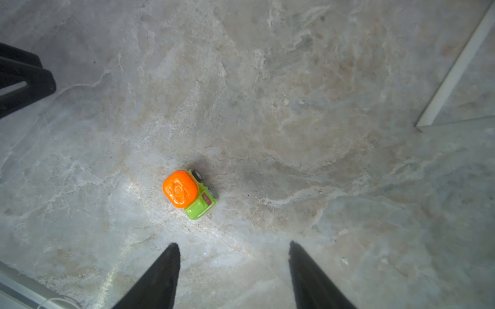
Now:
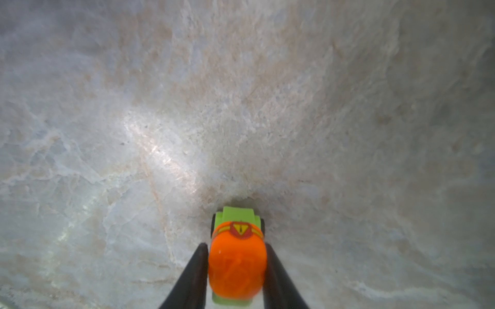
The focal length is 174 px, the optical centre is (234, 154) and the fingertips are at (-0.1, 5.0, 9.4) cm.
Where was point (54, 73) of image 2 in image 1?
[73, 132]
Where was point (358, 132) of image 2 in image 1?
[224, 113]
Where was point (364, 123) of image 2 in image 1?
[226, 108]
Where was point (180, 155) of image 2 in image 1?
[141, 153]
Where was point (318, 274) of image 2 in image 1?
[239, 201]
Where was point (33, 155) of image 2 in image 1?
[65, 179]
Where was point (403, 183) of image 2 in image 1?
[259, 131]
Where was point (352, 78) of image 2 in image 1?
[211, 90]
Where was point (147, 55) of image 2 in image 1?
[116, 111]
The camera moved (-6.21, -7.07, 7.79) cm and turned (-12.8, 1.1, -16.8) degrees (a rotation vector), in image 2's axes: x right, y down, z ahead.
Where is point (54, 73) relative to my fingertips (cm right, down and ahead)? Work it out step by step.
In image 1: (73, 132)
Lens distortion: small
With the camera's turn undone = (73, 132) rotated by (12.8, -1.1, 16.8) degrees = (73, 38)
Parallax in y = 38 − 73 = -35 px
Pixels from centre = 38 − 154 = -116 px
Depth = (focal length × move down − pixels from centre × move ahead) / parallax = (174 × (-7.07) − (-116) × 7.79) / (-35) = (-1230.18 − (-903.64)) / (-35) = -326.54 / (-35) = 9.3 cm
Right of the camera ≈ -9.6 cm
Down from the camera ≈ -4.1 cm
From the fingertips = (right, down, depth) − fingertips = (-9.6, -4.1, 9.3) − (-0.1, 5.0, 9.4) = (-9.5, -9.1, -0.1) cm
Between the fingers? no
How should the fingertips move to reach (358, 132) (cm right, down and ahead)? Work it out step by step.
In image 1: (224, 113)
Lens distortion: small
With the camera's turn undone = (224, 113) rotated by (12.8, -1.1, 16.8) degrees = (239, 68)
Parallax in x = 239 − 358 = -119 px
Pixels from centre = 239 − 234 = 5 px
Depth = (focal length × move right − pixels from centre × move ahead) / parallax = (174 × (-6.21) − 5 × 7.79) / (-119) = (-1080.54 − 38.95) / (-119) = -1119.49 / (-119) = 9.4 cm
Right of the camera = (x − centre x) × depth / focal length = (358 − 234) × 9.4 / 174 = 6.7 cm
Down from the camera = (y − centre y) × depth / focal length = (132 − 154) × 9.4 / 174 = -1.2 cm
From the fingertips = (right, down, depth) − fingertips = (6.7, -1.2, 9.4) − (-0.1, 5.0, 9.4) = (6.8, -6.2, 0.0) cm
Between the fingers? no
